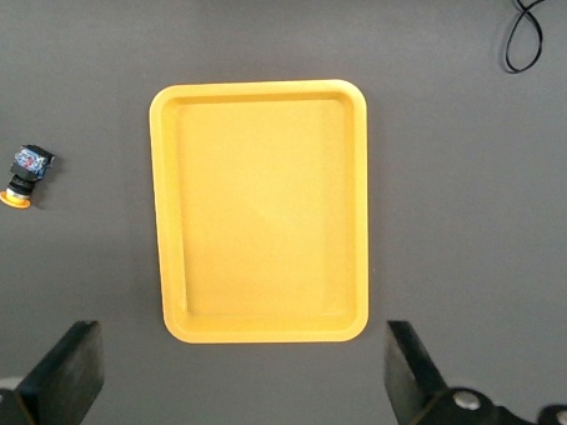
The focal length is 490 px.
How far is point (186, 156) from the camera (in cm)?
62.5
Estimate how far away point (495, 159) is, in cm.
60.8
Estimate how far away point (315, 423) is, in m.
0.669
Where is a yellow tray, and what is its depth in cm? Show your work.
Position in the image: (260, 163)
Edges: (257, 83), (264, 342)
Size in the image = √((264 - 257)² + (342 - 83)²) = 259 px
Actual size ≈ 33.1 cm
Distance = focal length · actual size / size in the image = 490 · 33.1 / 259 = 62.6 cm
